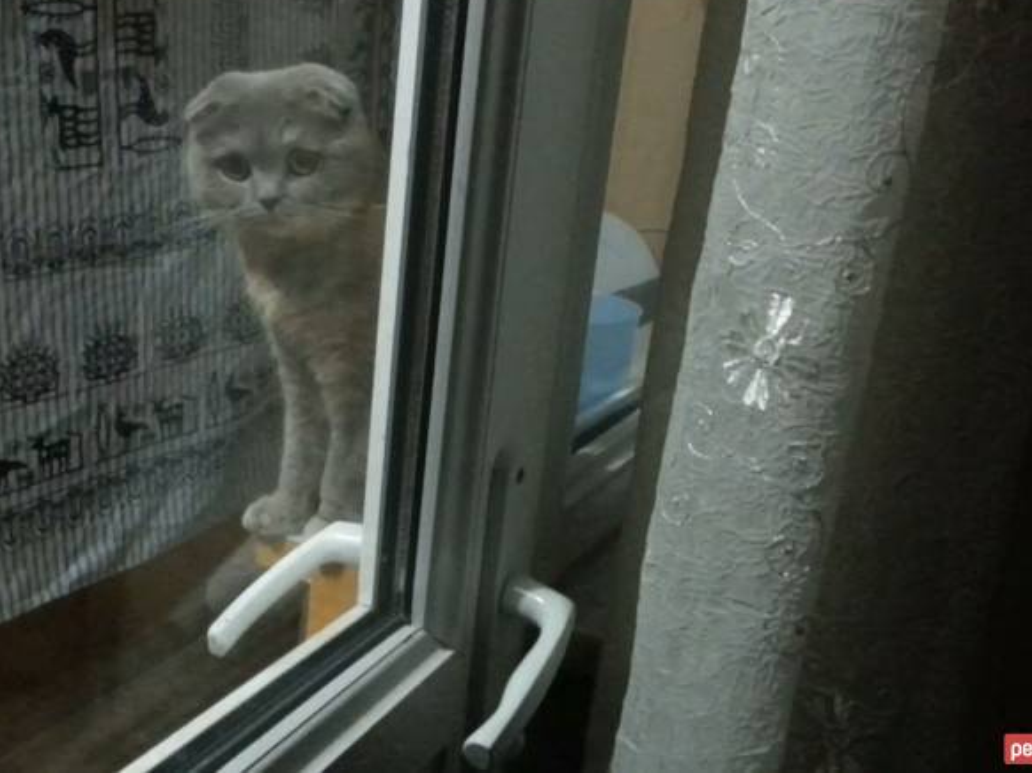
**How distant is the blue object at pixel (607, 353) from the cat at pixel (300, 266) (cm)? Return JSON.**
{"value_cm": 35}

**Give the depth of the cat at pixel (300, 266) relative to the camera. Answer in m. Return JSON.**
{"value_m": 1.32}

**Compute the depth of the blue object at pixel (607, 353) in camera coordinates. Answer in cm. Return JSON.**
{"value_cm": 150}

